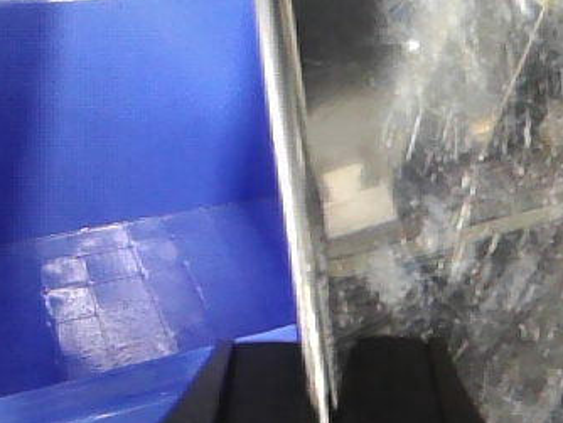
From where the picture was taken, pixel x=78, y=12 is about 52.5 cm away.
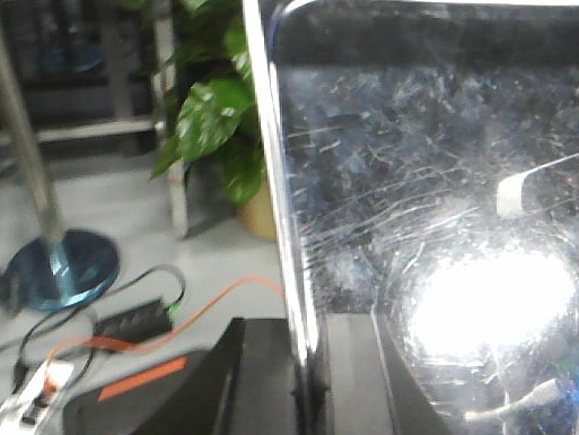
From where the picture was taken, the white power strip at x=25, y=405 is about 122.4 cm away.
